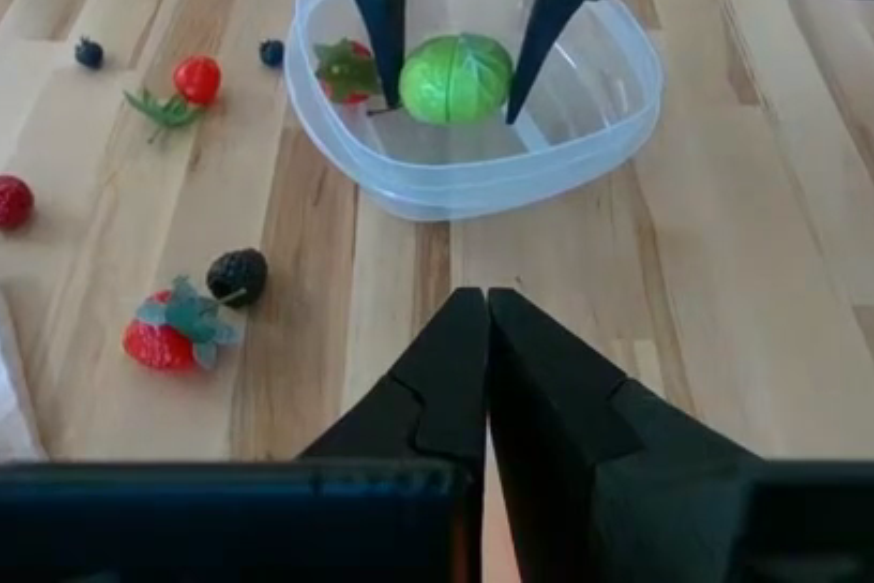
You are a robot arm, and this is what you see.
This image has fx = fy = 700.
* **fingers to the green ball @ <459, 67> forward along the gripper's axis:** 20 cm
